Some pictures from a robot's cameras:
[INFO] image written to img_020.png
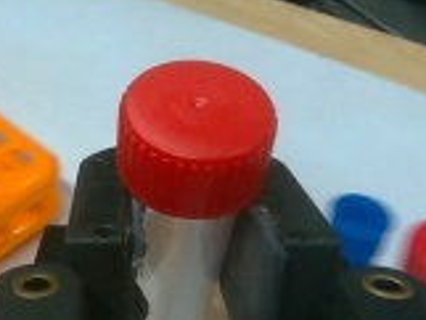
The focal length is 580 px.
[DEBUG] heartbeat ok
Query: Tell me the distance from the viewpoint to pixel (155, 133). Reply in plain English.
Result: The depth of pixel (155, 133) is 7.3 centimetres.
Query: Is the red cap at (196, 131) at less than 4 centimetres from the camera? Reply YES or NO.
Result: NO
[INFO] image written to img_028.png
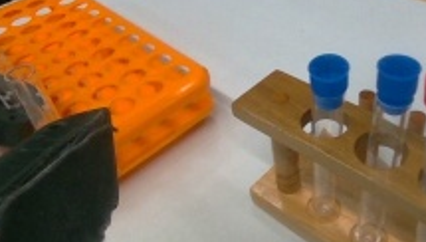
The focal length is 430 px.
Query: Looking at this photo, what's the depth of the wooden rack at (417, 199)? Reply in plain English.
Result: The wooden rack at (417, 199) has a depth from the camera of 15.5 centimetres.
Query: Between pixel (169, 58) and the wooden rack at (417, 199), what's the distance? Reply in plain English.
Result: The Euclidean distance from pixel (169, 58) to the wooden rack at (417, 199) measures 21.6 centimetres.
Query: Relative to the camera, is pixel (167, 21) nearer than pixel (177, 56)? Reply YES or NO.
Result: NO
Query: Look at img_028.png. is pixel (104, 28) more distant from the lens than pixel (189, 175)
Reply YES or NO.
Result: YES
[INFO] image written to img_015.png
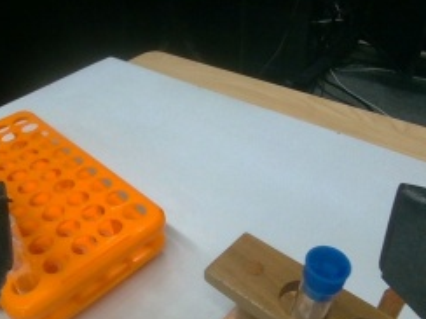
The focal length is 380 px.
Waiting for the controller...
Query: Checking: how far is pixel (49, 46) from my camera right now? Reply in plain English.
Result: In camera coordinates, pixel (49, 46) has a depth of 120.6 centimetres.
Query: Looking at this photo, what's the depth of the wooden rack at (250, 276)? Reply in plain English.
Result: In this image, the depth of the wooden rack at (250, 276) is roughly 18.7 centimetres.
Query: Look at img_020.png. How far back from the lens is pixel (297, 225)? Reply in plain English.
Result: The distance between the lens and pixel (297, 225) is 7.7 centimetres.
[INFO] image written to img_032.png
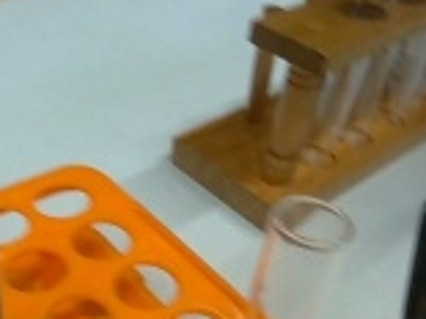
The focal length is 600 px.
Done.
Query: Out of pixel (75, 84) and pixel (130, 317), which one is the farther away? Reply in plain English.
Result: In terms of distance to the camera, between pixel (75, 84) and pixel (130, 317) the larger belongs to pixel (75, 84).
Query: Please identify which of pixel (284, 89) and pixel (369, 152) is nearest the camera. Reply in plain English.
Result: Weighing pixel (284, 89) against pixel (369, 152) for camera distance, the nearer is pixel (284, 89).
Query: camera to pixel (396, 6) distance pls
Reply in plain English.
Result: The depth of pixel (396, 6) is 25.8 centimetres.
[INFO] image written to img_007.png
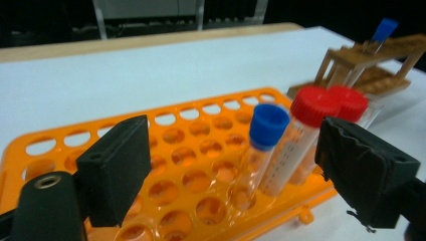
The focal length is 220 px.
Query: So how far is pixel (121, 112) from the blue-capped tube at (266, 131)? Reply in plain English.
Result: From pixel (121, 112) to the blue-capped tube at (266, 131) it is 21.3 centimetres.
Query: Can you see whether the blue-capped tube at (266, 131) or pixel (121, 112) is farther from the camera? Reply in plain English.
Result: Of the blue-capped tube at (266, 131) and pixel (121, 112), the camera is farther from pixel (121, 112).
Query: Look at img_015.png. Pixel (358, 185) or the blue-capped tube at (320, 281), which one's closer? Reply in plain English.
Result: For the blue-capped tube at (320, 281) versus pixel (358, 185), closer to the camera is the blue-capped tube at (320, 281).
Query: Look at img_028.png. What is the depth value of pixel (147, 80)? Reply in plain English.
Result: Looking through the camera, pixel (147, 80) is about 30.9 centimetres away.
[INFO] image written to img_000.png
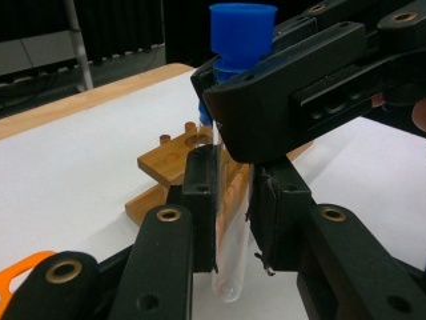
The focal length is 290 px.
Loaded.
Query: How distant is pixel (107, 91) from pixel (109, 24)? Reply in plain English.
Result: Going straight from pixel (109, 24) to pixel (107, 91) covers 195.7 centimetres.
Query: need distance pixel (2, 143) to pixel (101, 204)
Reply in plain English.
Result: Measured in 3D, the distance from pixel (2, 143) to pixel (101, 204) is 18.1 centimetres.
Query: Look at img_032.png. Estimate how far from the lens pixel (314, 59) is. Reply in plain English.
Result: The estimated depth of pixel (314, 59) from the camera is 21.7 centimetres.
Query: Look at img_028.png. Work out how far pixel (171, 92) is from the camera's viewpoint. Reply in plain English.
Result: From where the picture was taken, pixel (171, 92) is about 29.3 centimetres away.
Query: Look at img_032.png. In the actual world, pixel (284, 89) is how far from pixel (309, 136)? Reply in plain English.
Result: The vector from pixel (284, 89) to pixel (309, 136) has a length of 2.5 centimetres.
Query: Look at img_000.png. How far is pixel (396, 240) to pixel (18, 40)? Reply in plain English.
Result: In the real scene, pixel (396, 240) and pixel (18, 40) are separated by 178.6 centimetres, point to point.
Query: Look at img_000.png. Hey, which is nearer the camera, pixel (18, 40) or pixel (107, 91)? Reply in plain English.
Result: Comparing pixel (18, 40) and pixel (107, 91), the smaller distance from the camera belongs to pixel (107, 91).
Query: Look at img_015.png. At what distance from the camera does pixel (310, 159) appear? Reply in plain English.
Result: Pixel (310, 159) lies at roughly 40.3 centimetres from the camera.
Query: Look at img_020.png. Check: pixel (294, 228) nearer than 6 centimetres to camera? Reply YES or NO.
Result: NO
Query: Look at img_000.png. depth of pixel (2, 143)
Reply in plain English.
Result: Along the camera's viewing axis, pixel (2, 143) is 35.1 centimetres out.
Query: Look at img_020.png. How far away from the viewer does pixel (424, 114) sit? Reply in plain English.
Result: Along the camera's viewing axis, pixel (424, 114) is 40.4 centimetres out.
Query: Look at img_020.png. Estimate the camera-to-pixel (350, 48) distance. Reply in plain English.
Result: Seen from the camera, pixel (350, 48) lies at a depth of 50.3 centimetres.
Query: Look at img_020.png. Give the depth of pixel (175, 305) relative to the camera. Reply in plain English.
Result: Relative to the camera, pixel (175, 305) sits at a depth of 9.3 centimetres.
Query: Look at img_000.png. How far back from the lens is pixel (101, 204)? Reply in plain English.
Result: From where the picture was taken, pixel (101, 204) is about 28.0 centimetres away.
